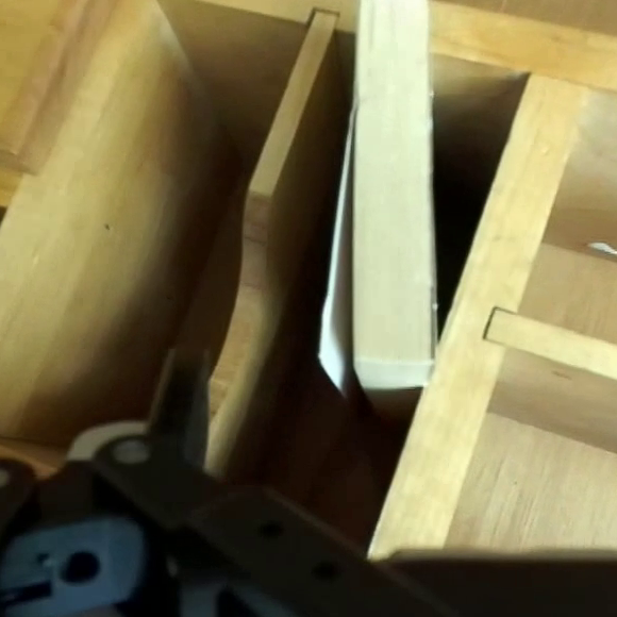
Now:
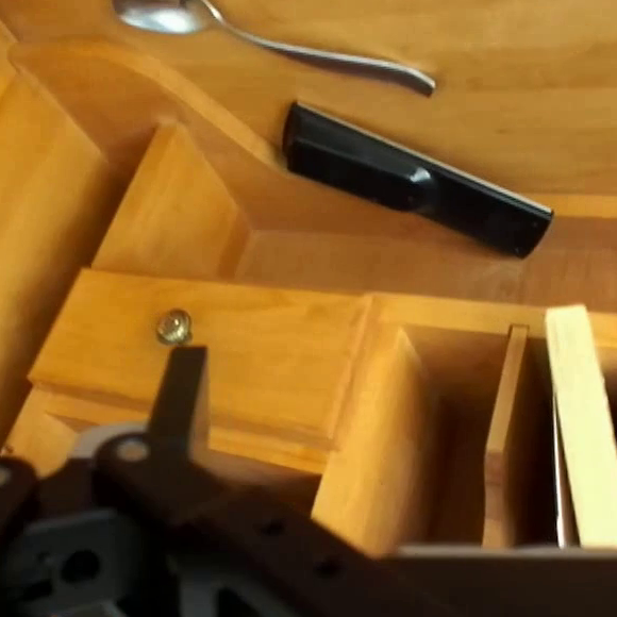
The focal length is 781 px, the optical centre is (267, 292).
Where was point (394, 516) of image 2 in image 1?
[128, 275]
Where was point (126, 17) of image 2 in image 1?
out of view
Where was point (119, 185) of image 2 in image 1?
out of view
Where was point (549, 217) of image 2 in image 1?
out of view
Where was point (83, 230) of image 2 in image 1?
out of view
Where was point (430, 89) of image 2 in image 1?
out of view
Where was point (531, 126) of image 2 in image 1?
out of view
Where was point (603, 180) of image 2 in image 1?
out of view
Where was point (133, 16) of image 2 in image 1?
out of view
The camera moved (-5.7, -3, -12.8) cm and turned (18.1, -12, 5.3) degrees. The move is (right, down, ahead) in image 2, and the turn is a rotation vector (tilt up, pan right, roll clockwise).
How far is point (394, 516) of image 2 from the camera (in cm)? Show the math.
Match in image 1: (128, 275)
Lens distortion: small
Without the rotation = (128, 275) rotated by (-18.1, 12, -5.3) degrees = (302, 533)
Shift in x = 302 - 394 = -92 px
Pixels from centre = 302 - 267 = 35 px
Depth = (focal length × move right - pixels from centre × move ahead) / shift = (781 × (-5.7) - 35 × (-12.8)) / (-92) = (-4451.7 - (-448)) / (-92) = -4003.7 / (-92) = 43.5 cm
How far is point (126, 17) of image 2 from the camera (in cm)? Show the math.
Match in image 1: out of view, so can't triangulate
Estimated depth ≈ 49.7 cm
